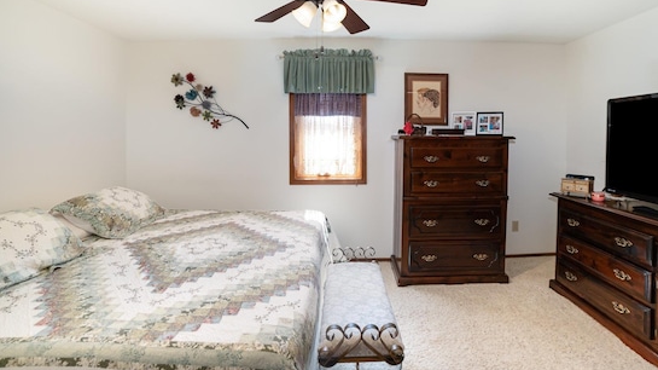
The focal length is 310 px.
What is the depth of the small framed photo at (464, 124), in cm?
317.2
